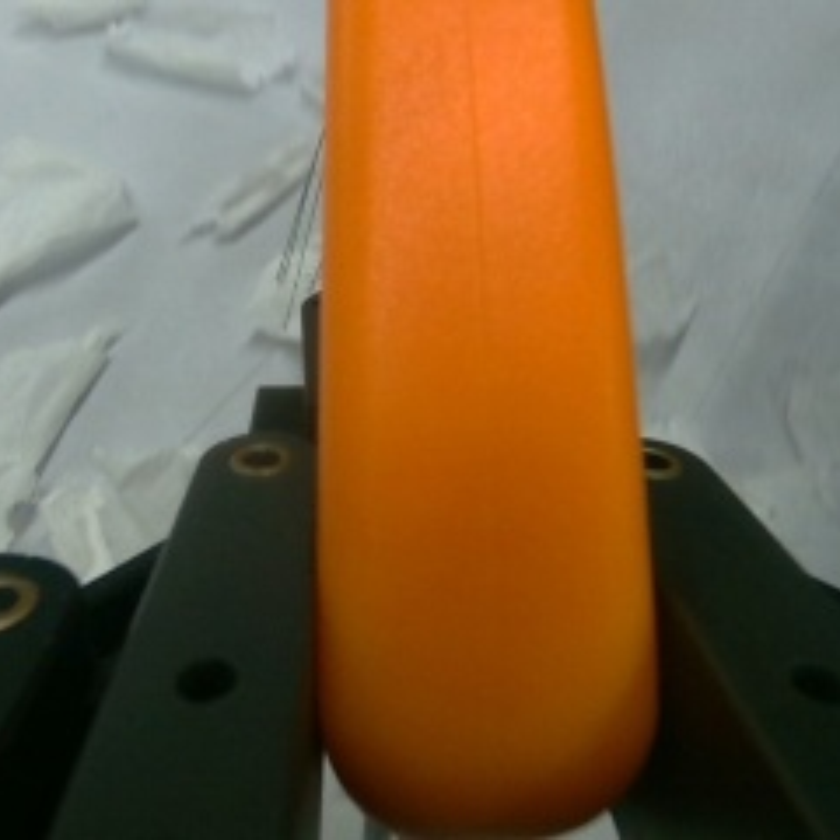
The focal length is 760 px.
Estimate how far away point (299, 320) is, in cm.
18.6
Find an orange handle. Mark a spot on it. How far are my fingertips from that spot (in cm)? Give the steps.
Where the fingertips would meet: at (394, 387), depth ≈ 10.8 cm
Orange handle: at (488, 607), depth ≈ 6.2 cm
Ahead = object depth − fingertip depth = 6.2 − 10.8 = -4.6 cm
Right of the fingertips ≈ 0.6 cm
Down from the fingertips ≈ 2.0 cm
Total distance = √(ahead² + right² + down²) = √((-4.6)² + 0.6² + 2.0²) = 5.1 cm
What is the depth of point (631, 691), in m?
0.063
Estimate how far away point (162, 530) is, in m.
0.156
